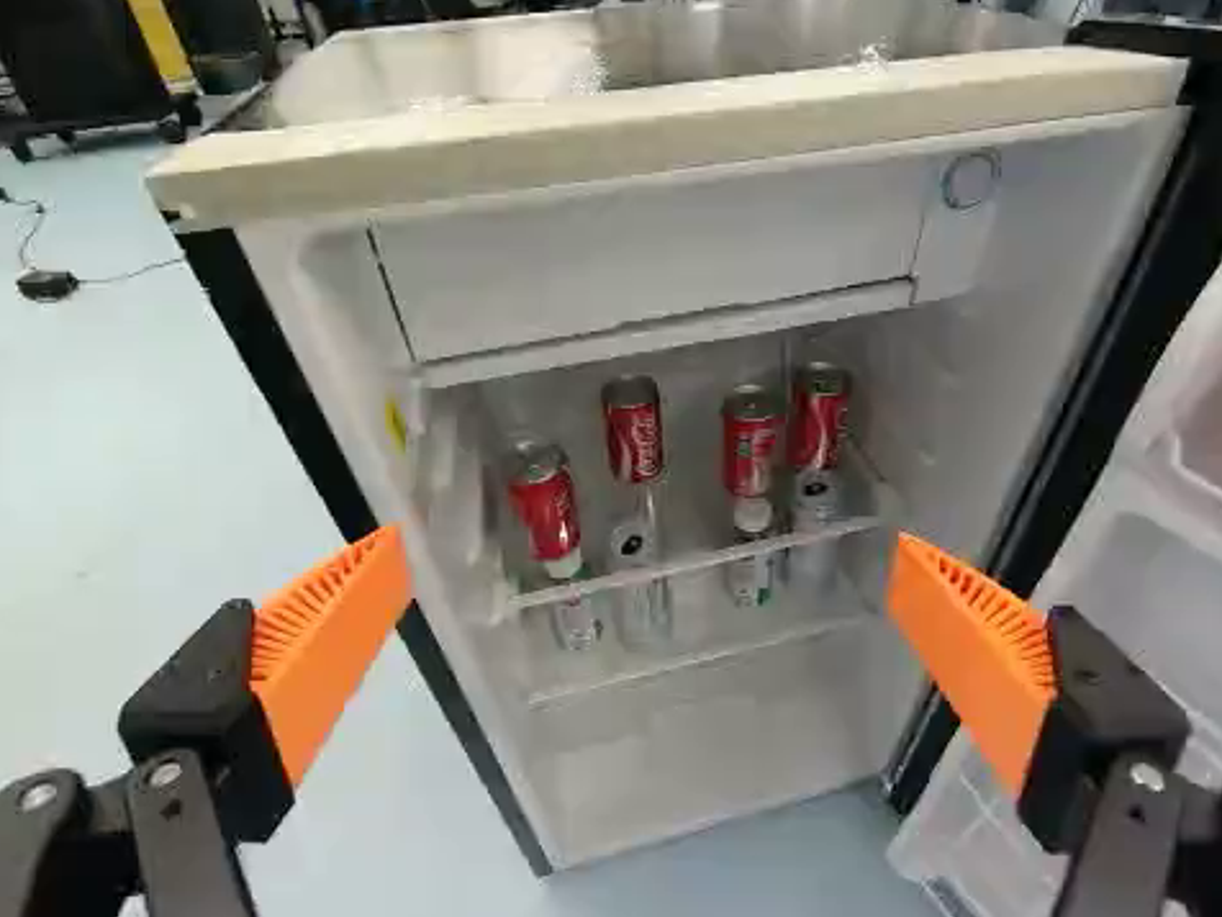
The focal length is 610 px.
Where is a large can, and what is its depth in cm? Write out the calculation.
Position in the image: (753, 422)
Edges: (752, 386), (752, 497)
Span in pixels = 497 - 386 = 111 px
Real span ≈ 11.0 cm
Distance = focal length * real span / span in pixels = 610 * 11.0 / 111 = 60.5 cm
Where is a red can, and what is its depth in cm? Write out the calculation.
Position in the image: (822, 389)
Edges: (815, 467), (824, 362)
Span in pixels = sqrt((824 - 815)^2 + (467 - 362)^2) = 105 px
Real span ≈ 10.7 cm
Distance = focal length * real span / span in pixels = 610 * 10.7 / 105 = 62.2 cm
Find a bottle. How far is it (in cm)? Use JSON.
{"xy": [635, 445], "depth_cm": 60.5}
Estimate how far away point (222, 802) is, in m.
0.10
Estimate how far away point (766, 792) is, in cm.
75.0
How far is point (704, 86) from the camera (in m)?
0.27
